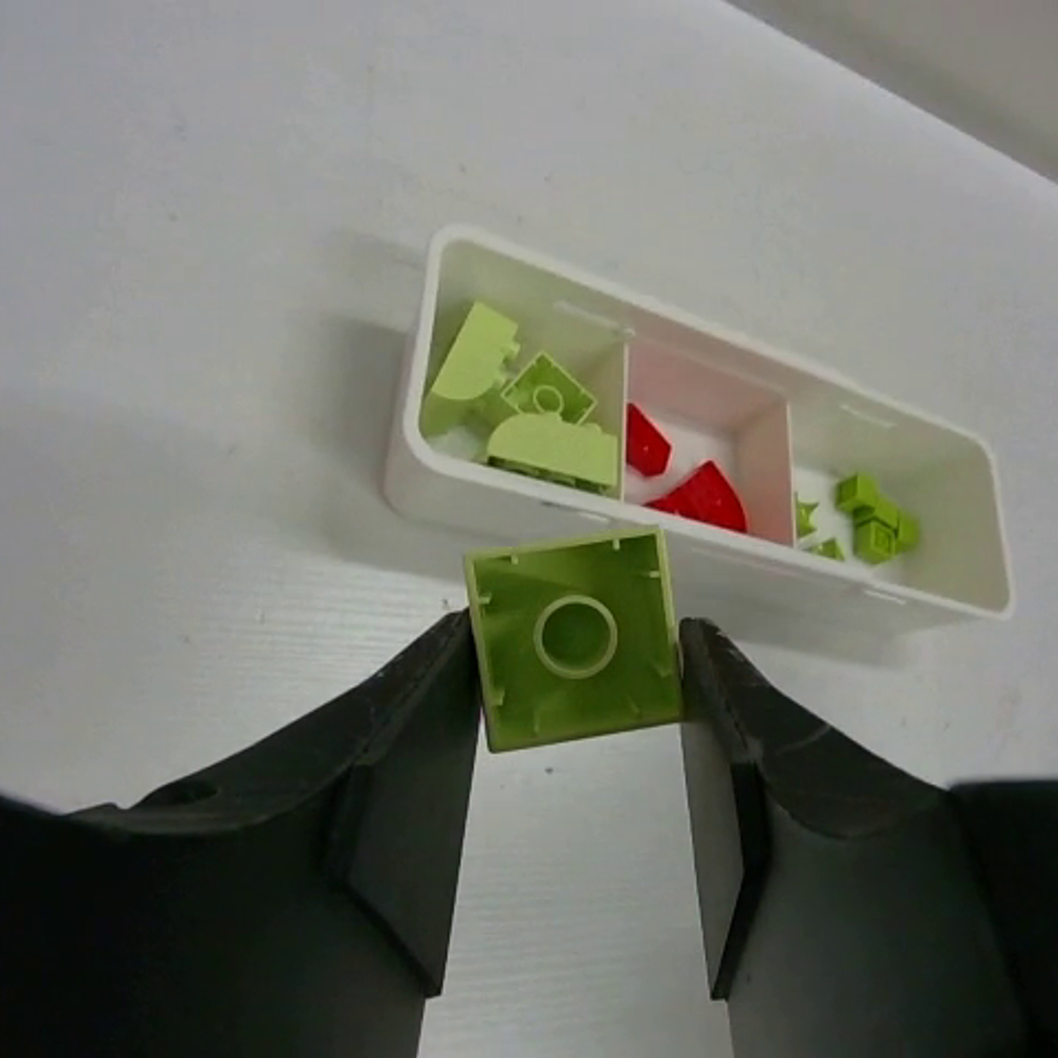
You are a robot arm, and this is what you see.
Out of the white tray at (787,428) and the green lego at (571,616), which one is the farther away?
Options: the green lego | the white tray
the white tray
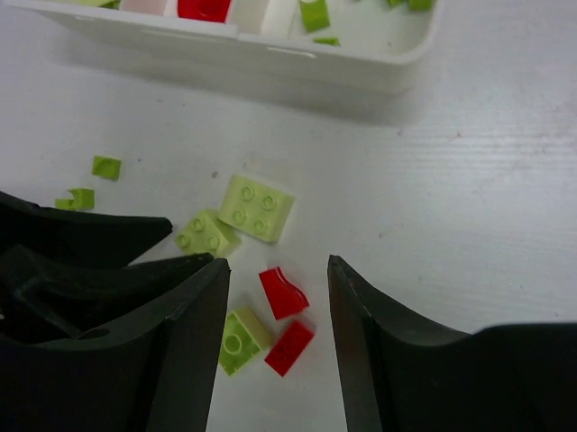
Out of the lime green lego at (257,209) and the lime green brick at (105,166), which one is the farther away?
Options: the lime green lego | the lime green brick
the lime green brick
